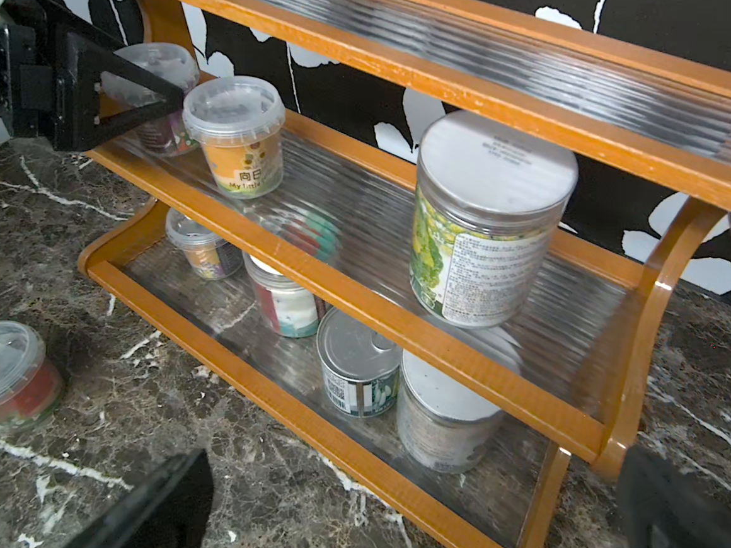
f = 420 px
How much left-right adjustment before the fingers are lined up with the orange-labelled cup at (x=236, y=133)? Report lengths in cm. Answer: left: 12.0 cm
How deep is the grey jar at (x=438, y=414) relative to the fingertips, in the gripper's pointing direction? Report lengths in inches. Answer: approx. 5.2 in
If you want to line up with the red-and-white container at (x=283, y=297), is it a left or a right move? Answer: left
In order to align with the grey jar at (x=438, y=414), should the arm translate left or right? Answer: right
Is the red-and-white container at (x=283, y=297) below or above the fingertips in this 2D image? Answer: above
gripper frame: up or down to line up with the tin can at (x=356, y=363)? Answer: down
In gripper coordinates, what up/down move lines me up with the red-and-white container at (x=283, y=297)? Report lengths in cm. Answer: down: 12.9 cm
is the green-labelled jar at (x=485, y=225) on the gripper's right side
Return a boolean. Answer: true
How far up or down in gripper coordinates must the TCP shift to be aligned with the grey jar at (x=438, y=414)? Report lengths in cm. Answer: down: 13.3 cm
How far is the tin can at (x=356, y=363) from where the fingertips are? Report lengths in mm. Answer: approx. 247 mm
